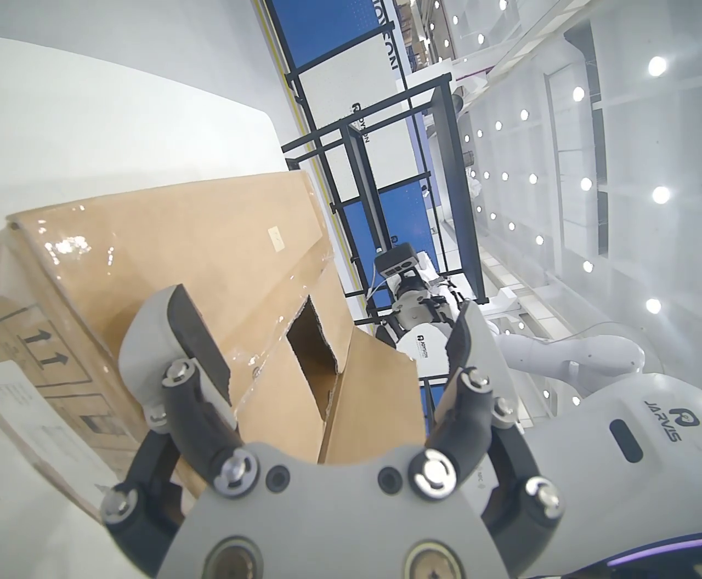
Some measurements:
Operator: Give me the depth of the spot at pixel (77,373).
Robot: 0.3 feet
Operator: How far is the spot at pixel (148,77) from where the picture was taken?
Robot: 1.0 feet
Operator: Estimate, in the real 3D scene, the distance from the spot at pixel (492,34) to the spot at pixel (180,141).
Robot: 18.0 feet
